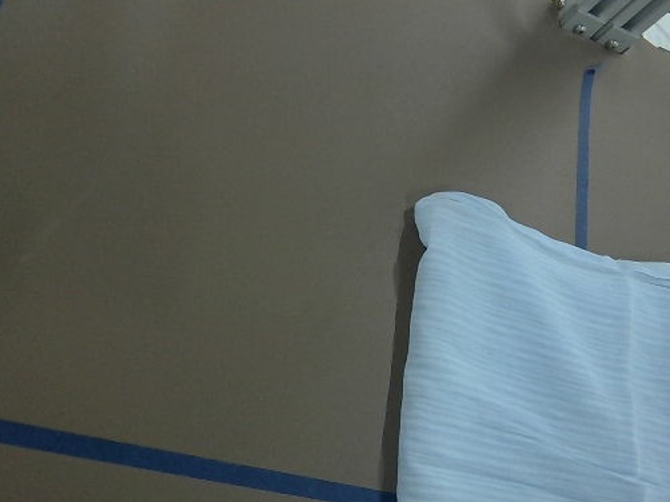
Input: Estimate the camera's range to the spot at [525, 35].
Output: 18.8 inches
Input: how far away is the spot at [306, 367] from the camera in this shot
Output: 13.5 inches
Input: Which of the spot at [4, 220] and the spot at [614, 347] is at the greater distance from the camera?
Output: the spot at [614, 347]
